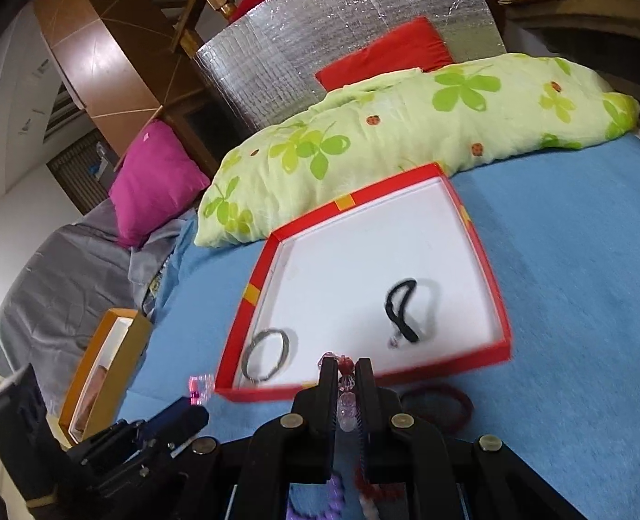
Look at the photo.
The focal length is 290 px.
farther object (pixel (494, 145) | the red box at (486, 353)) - Pixel (494, 145).
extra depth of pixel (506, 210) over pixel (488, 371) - 9.4 cm.
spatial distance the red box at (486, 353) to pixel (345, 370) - 9.3 cm.
